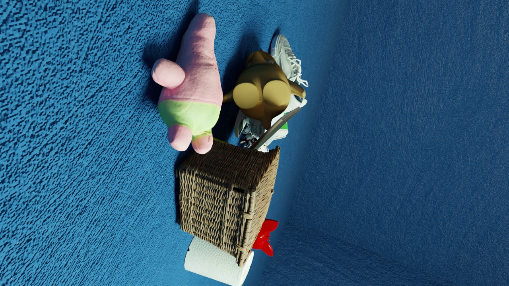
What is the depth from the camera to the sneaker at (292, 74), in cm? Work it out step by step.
Edge pixels: (280, 34), (296, 107)
True span parallel to the image plane ≈ 22.5 cm
Apparent span = √((296 − 280)² + (107 − 34)²) = 75 px
Focal length ≈ 360 px
Depth = focal length × true span ÷ apparent span = 360 × 22.5 ÷ 75 = 108.0 cm
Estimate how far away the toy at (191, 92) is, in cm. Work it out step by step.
Edge pixels: (193, 17), (208, 152)
True span parallel to the image plane ≈ 22.4 cm
Apparent span = √((208 − 193)² + (152 − 17)²) = 136 px
Depth = focal length × true span ÷ apparent span = 360 × 22.4 ÷ 136 = 59.3 cm
